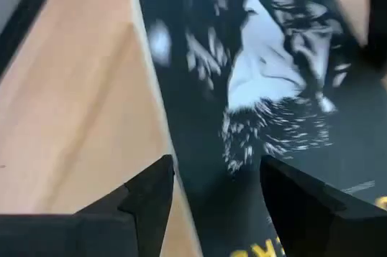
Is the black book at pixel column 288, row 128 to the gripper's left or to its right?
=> Right.
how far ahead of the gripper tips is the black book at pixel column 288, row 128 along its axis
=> 2.7cm.
